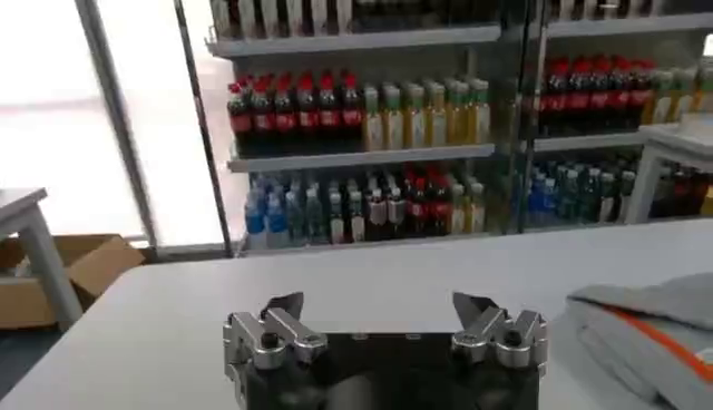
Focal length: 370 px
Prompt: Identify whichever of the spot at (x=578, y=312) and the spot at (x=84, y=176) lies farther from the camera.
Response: The spot at (x=84, y=176)

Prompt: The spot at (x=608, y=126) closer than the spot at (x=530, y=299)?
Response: No

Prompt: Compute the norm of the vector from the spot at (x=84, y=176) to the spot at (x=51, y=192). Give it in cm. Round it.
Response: 21 cm

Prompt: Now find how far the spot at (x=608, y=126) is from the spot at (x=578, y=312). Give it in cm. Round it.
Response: 119 cm

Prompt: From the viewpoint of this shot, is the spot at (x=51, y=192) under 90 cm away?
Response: No

